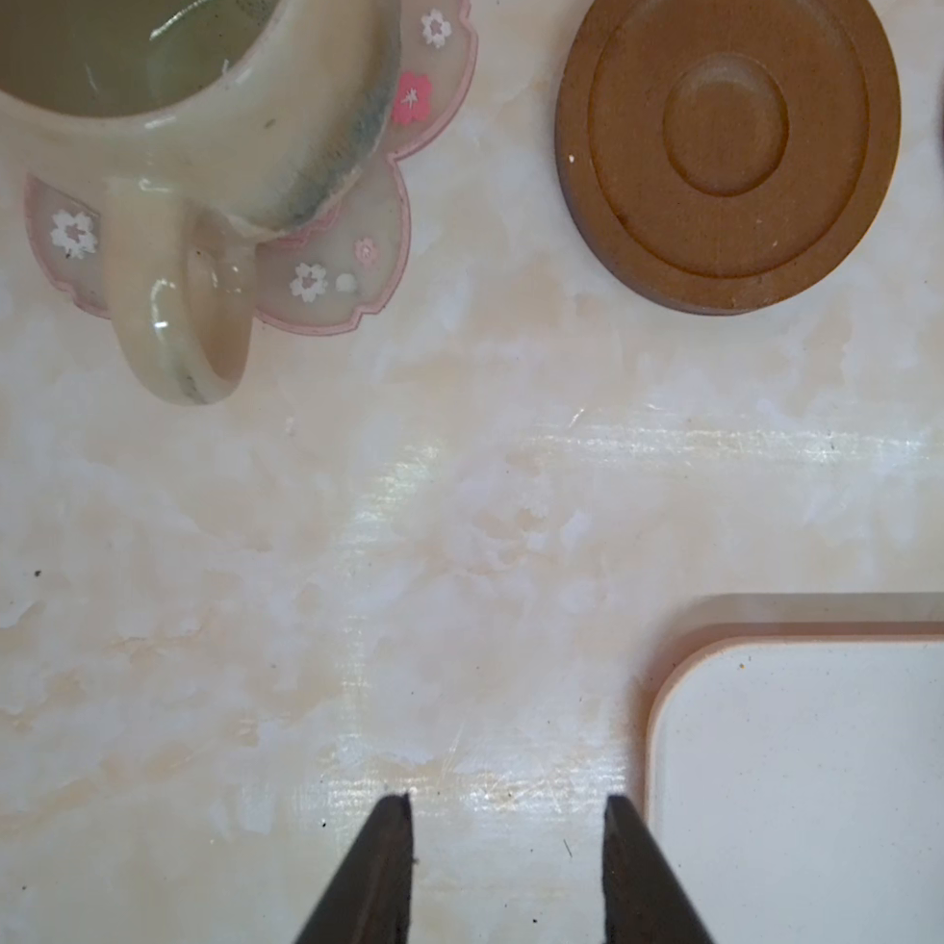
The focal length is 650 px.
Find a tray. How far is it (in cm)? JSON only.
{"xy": [844, 791], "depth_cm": 23.0}
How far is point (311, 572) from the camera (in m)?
0.219
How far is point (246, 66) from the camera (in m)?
0.119
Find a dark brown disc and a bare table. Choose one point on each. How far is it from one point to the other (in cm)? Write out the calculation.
Dark brown disc: at (723, 115), depth ≈ 20.7 cm
Bare table: at (96, 592), depth ≈ 21.7 cm
Offset across the image ≈ 25.3 cm
Depth offset = 21.7 - 20.7 = 1.0 cm
Distance = √(offset across the image² + depth offset²) = √(25.3² + 1.0²) = 25.3 cm
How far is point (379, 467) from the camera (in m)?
0.218
